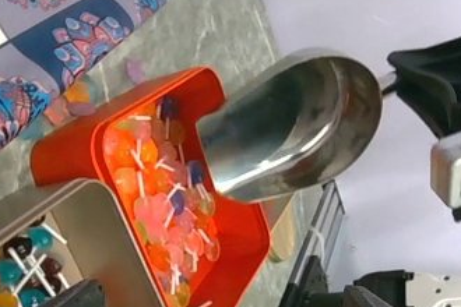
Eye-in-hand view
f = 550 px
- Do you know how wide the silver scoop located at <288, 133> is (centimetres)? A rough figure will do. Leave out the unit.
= 15
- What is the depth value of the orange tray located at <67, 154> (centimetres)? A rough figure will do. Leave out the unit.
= 34
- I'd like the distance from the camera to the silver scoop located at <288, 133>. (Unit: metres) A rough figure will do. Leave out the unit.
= 0.45
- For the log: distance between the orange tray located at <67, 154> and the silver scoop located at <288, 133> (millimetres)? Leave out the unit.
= 185
